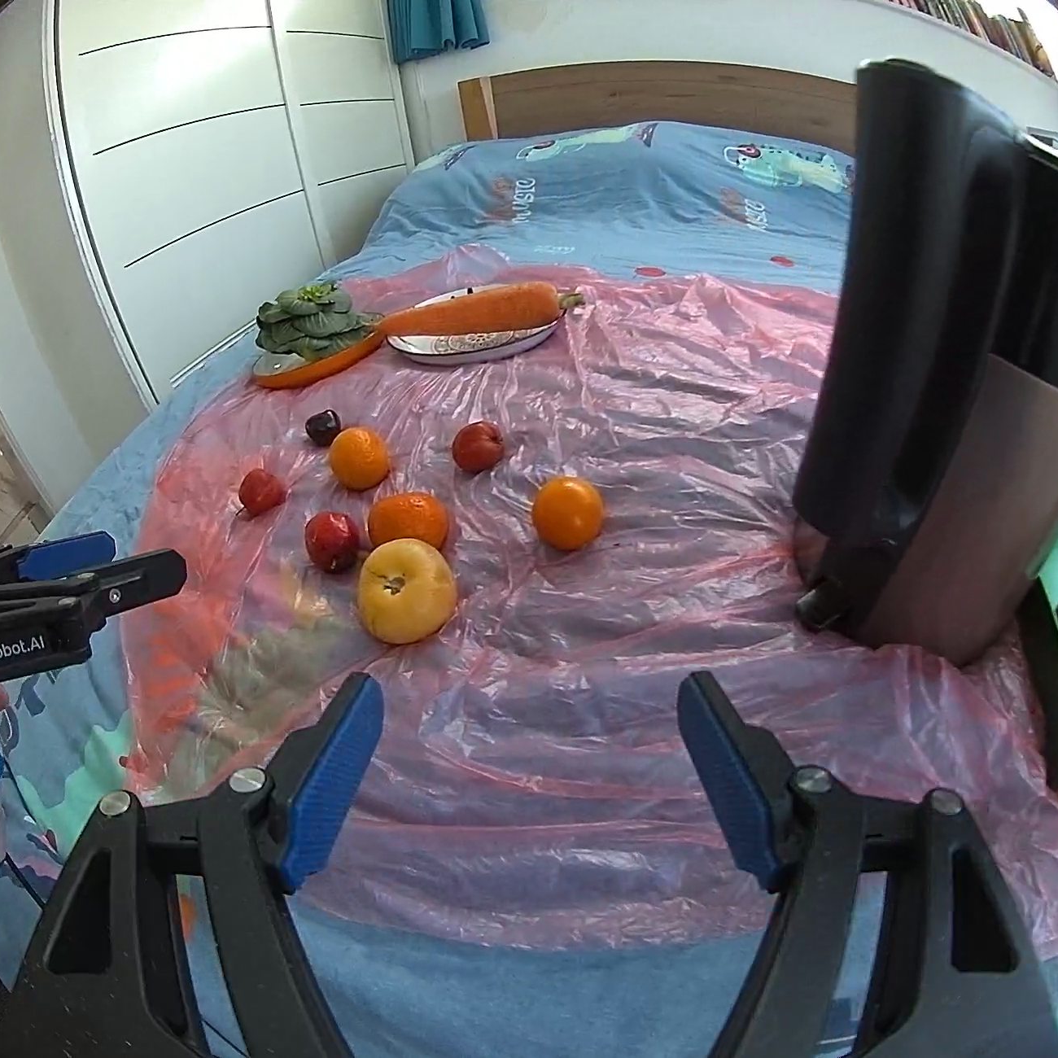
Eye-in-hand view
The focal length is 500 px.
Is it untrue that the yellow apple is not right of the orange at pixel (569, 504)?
no
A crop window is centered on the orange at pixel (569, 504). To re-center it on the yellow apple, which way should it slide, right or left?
left
